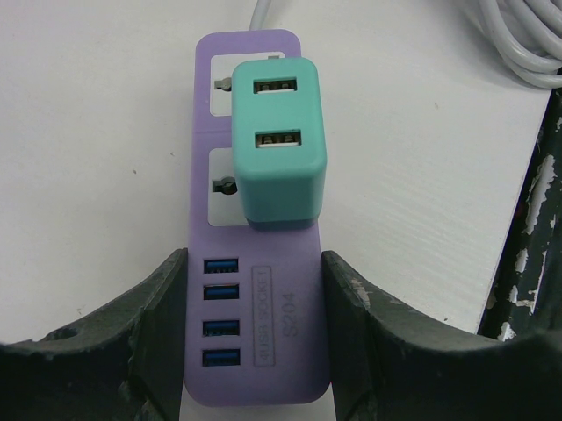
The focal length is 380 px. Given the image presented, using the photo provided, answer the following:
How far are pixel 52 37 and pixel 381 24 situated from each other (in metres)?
0.204

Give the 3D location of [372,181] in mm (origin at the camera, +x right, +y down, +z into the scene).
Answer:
(44, -14, 187)

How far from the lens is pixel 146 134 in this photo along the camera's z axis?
198 millimetres

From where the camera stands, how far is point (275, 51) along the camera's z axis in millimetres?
171

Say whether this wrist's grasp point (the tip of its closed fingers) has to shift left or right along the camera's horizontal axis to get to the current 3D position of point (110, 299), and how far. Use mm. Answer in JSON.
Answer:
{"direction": "left", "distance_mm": 66}

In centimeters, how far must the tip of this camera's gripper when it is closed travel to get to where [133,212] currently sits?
7.1

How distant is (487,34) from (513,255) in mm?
139

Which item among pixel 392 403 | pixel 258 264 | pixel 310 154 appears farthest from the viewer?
pixel 258 264

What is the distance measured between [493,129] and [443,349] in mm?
180

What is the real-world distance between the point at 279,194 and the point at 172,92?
13.4cm

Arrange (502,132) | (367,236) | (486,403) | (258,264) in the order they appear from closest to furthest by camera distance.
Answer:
(486,403), (258,264), (367,236), (502,132)

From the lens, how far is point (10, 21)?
23.6 centimetres

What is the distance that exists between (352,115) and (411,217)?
0.210 ft

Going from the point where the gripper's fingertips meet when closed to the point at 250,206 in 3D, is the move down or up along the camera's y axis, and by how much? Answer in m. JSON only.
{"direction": "up", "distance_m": 0.020}

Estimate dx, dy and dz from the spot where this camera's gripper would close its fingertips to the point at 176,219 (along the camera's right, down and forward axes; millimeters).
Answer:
(-41, -15, 28)

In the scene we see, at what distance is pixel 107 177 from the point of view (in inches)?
7.36

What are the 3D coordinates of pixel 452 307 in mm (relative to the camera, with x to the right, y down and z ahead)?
(72, 41, 162)

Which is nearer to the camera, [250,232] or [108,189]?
[250,232]

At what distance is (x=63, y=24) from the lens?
0.769 ft

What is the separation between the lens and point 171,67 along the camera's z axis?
0.218 meters

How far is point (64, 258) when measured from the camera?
169 mm

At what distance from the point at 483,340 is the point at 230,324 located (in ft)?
0.266

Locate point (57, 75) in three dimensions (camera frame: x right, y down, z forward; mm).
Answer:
(-131, -79, 215)

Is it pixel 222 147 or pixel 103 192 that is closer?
pixel 222 147

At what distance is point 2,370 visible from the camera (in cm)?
4.2

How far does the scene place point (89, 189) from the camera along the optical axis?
0.184 m

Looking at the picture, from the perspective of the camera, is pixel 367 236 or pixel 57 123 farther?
pixel 57 123
